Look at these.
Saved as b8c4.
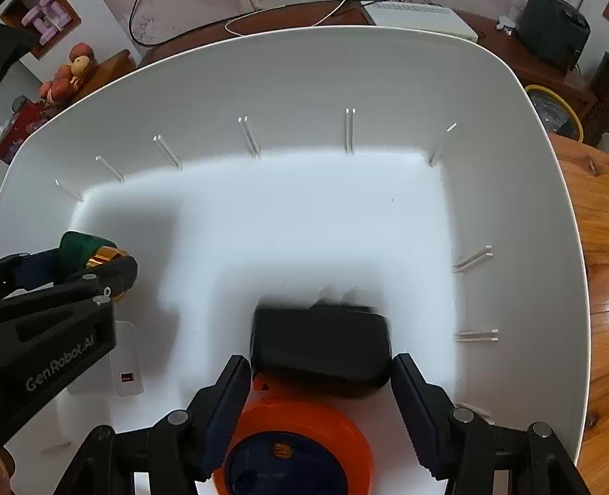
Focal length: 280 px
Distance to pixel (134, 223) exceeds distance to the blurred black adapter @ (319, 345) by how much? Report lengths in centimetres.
It's 7.6 centimetres deeper.
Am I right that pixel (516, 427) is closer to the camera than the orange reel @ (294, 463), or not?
yes
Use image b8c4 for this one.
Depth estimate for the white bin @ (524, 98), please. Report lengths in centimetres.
It's 7.3 centimetres away.
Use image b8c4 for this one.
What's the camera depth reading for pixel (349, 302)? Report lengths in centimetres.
I'd estimate 14.1 centimetres.
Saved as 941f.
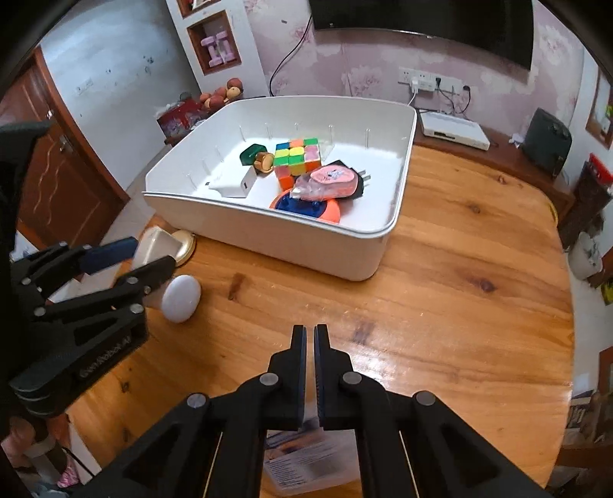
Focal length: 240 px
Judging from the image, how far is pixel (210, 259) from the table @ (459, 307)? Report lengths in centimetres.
Somewhere around 27.2 centimetres.
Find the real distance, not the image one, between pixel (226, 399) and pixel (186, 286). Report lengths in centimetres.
Approximately 18.5 centimetres.
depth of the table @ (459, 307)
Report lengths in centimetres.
Around 19.2 centimetres.
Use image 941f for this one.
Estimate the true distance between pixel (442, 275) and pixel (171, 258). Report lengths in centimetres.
About 23.8 centimetres.
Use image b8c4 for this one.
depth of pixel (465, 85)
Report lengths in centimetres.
It's 10.2 centimetres away.
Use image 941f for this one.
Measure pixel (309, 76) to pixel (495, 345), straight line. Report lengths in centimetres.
It comes to 139.0 centimetres.
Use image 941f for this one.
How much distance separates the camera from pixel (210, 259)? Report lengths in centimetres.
Maybe 26.1 centimetres.
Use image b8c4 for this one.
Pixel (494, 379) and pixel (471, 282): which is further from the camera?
It's pixel (471, 282).
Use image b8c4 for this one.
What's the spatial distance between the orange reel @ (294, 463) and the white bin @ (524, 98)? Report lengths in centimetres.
Straight line: 16.9 centimetres.
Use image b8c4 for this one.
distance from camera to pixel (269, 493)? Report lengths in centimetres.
That's 8.4 centimetres.
